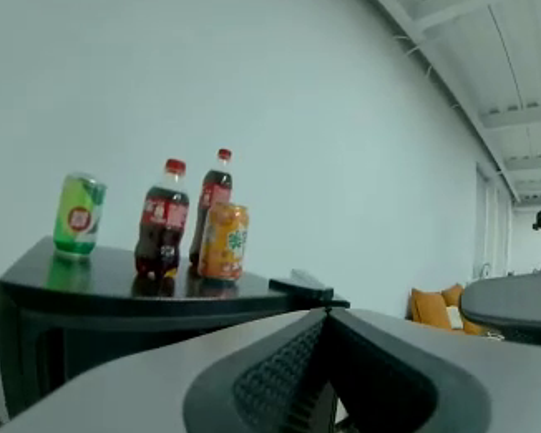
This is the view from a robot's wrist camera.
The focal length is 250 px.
**The spot at pixel (136, 107) — depth? No need to be exact.**
67 cm

**What depth would a depth sensor at the camera report for the orange can at pixel (224, 243)? No need to be exact.**
36 cm

**What depth would a depth sensor at the camera report for the spot at pixel (392, 289)? No need to be exact.**
138 cm

**Q: distance between the orange can at pixel (224, 243) and the spot at pixel (508, 88)? No need to be exact.**
285 cm

